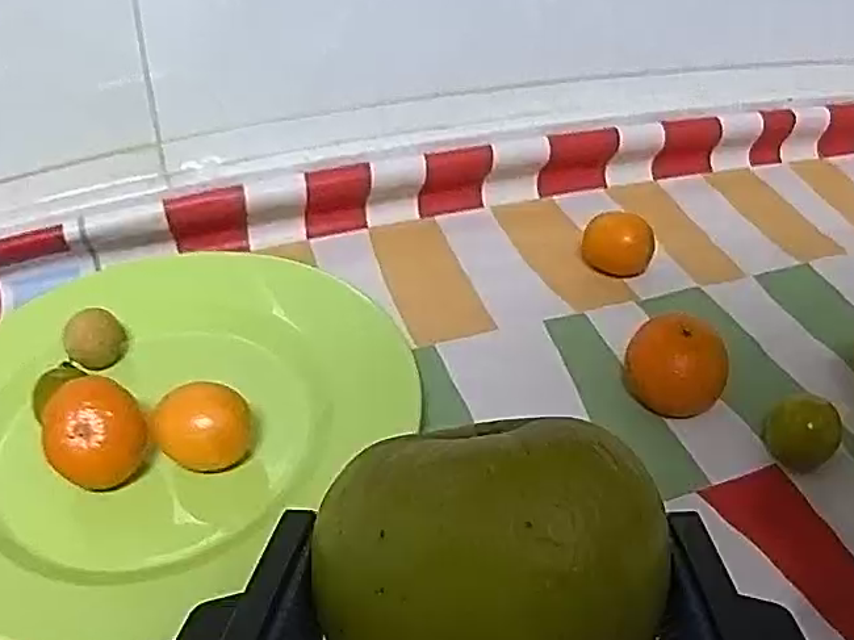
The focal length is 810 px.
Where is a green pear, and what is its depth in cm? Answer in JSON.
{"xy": [494, 567], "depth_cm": 9.0}
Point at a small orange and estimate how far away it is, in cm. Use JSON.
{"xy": [677, 364], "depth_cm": 30.1}
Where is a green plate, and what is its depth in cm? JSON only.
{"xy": [34, 560], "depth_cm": 24.3}
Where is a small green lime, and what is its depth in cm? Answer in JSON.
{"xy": [800, 430], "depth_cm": 28.3}
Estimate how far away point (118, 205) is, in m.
0.377
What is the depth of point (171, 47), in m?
0.364
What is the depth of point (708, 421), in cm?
31.5
